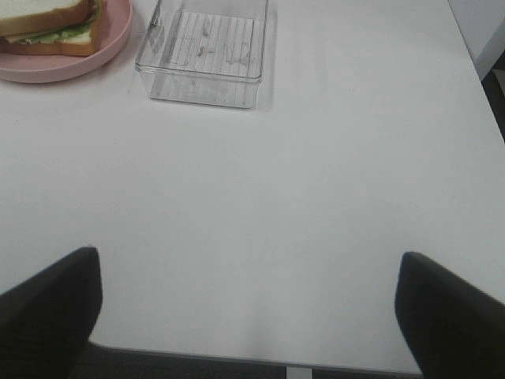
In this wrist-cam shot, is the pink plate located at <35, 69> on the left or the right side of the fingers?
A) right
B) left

B

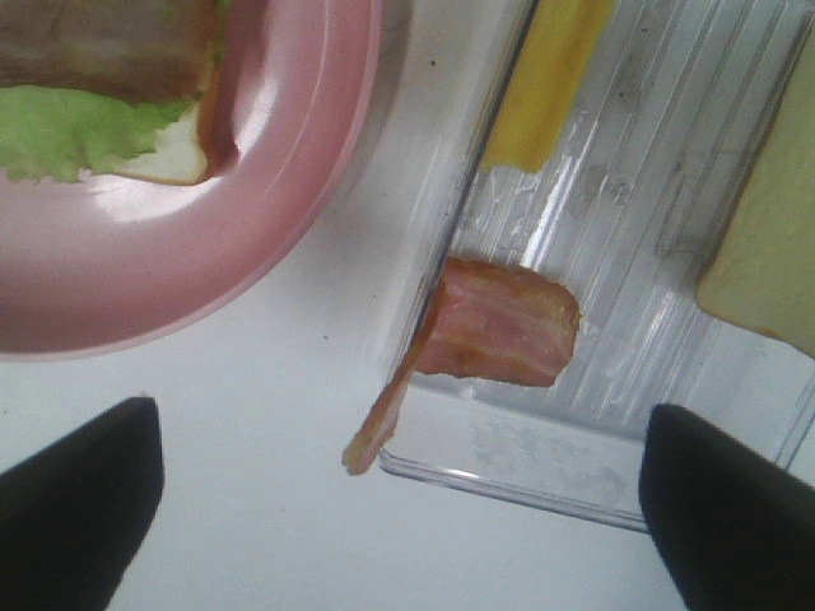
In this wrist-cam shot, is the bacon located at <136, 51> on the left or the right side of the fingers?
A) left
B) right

A

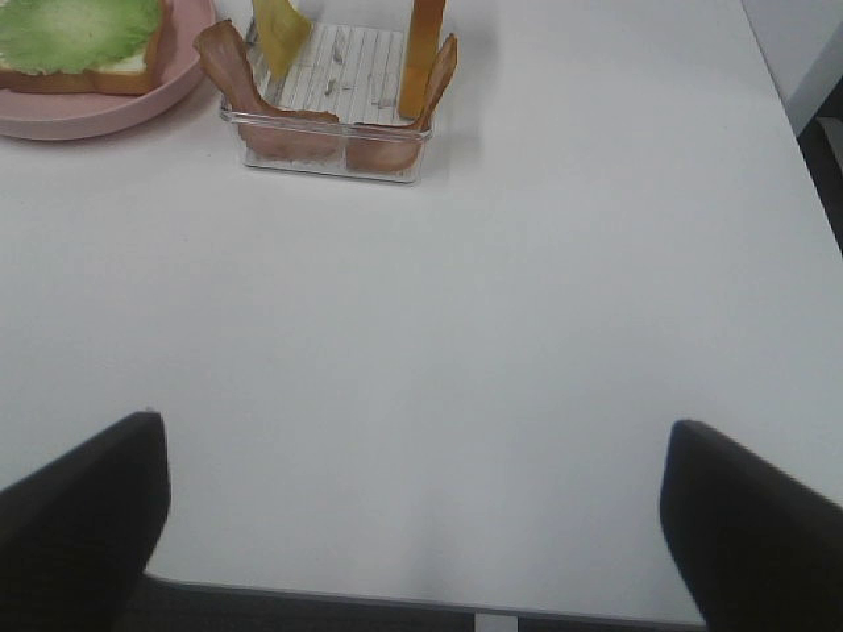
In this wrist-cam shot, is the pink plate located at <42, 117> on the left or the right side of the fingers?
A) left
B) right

A

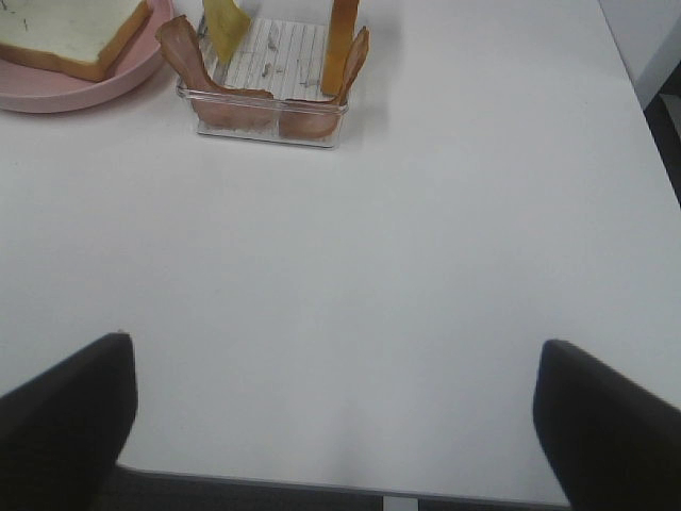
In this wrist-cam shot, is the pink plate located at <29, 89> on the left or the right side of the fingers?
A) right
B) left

B

